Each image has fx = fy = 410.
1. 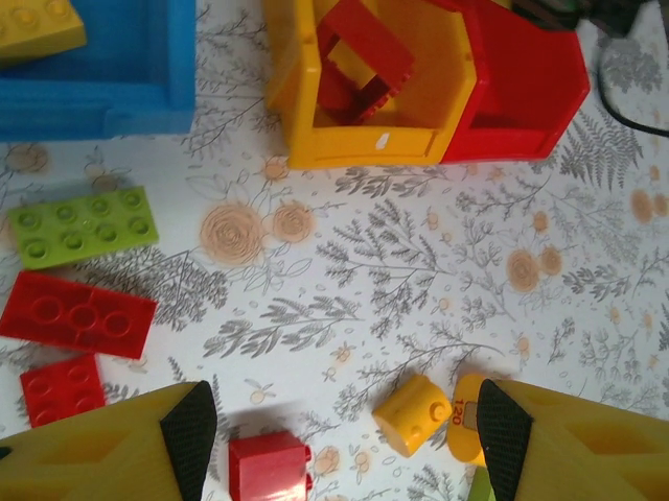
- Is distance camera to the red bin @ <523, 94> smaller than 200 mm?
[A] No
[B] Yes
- A
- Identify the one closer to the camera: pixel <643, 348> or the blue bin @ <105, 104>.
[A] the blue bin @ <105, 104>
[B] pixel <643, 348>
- A
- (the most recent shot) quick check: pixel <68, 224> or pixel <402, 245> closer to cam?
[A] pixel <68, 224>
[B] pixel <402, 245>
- A
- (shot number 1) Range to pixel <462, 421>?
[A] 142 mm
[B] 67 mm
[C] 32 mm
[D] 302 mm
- D
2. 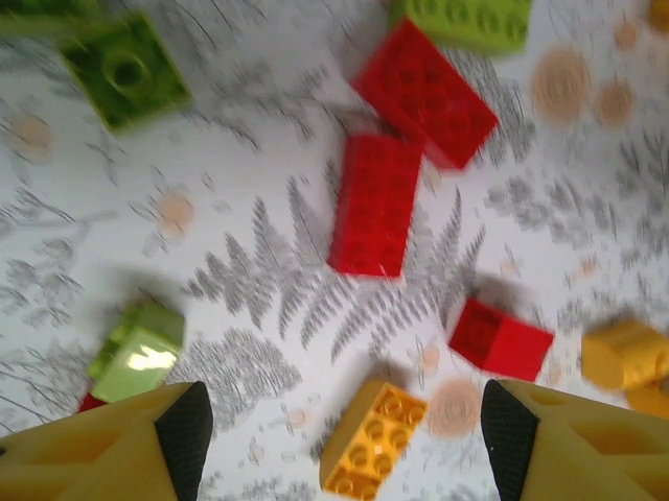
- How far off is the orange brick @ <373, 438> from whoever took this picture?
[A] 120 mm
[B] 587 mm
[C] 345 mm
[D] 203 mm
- D
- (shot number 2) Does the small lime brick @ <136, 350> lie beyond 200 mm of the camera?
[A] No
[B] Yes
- A
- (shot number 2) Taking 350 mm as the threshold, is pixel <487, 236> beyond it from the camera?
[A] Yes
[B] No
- B
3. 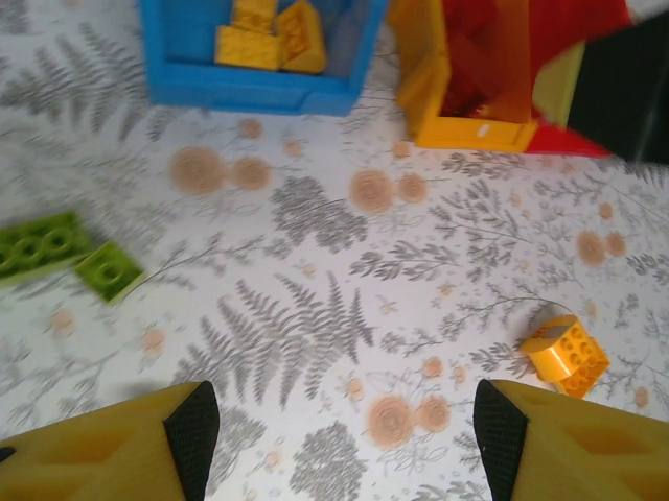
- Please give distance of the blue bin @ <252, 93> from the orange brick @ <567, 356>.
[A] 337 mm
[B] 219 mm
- A
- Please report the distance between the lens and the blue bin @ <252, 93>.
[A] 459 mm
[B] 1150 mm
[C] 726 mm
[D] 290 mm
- D
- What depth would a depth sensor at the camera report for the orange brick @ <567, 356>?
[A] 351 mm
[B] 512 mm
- A
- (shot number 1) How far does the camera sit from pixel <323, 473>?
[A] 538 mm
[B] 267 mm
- B
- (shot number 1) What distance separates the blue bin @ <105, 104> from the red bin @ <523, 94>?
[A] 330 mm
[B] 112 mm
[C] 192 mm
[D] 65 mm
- A
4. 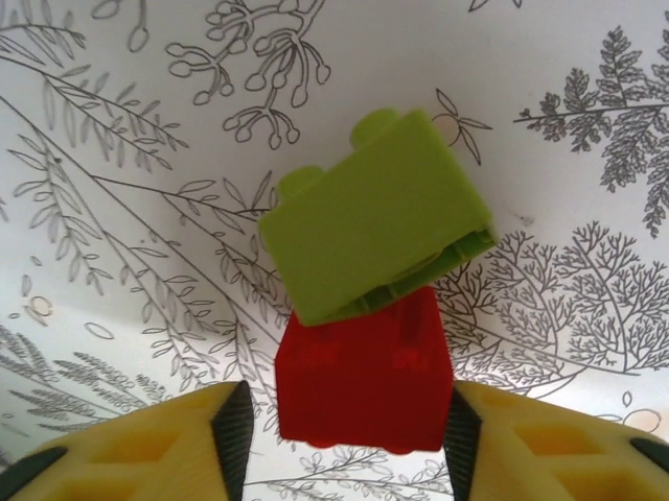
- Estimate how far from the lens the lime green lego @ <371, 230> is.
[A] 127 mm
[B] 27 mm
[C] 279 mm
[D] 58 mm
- D
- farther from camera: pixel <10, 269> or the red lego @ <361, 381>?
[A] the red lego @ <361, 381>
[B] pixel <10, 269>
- B
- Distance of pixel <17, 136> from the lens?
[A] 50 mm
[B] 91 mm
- B
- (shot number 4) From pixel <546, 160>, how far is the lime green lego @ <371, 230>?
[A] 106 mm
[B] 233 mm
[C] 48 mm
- C
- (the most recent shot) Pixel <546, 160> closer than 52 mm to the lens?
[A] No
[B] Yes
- A
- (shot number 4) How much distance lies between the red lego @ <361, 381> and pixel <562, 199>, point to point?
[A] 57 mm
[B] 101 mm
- A
